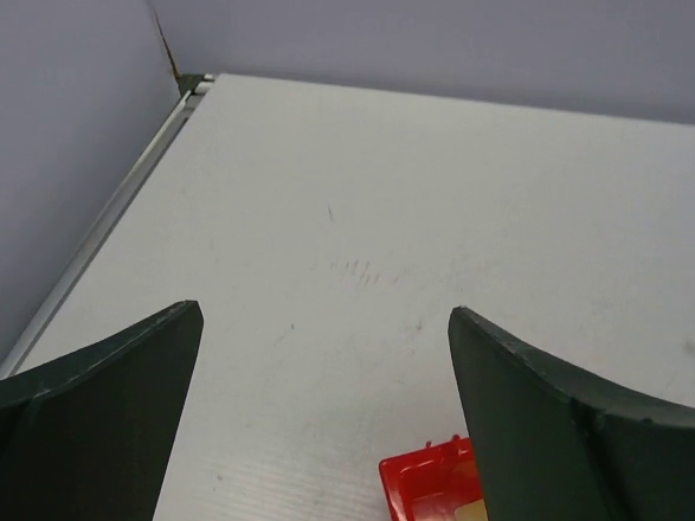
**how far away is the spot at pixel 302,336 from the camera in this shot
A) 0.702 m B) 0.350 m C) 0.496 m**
B

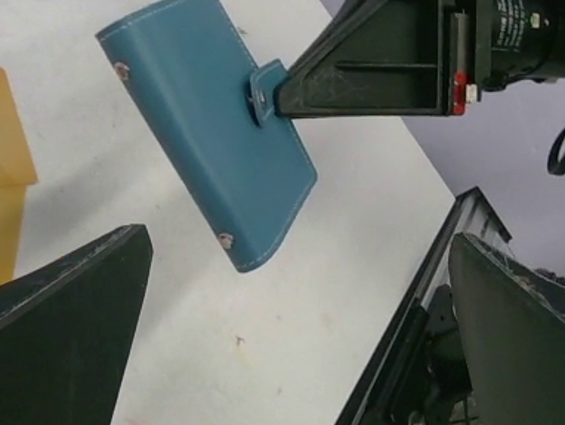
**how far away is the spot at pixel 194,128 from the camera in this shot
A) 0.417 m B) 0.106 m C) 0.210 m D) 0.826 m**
C

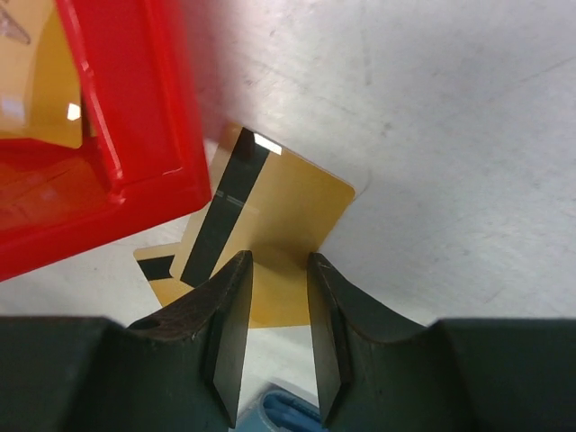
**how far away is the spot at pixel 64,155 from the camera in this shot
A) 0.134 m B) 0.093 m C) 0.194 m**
A

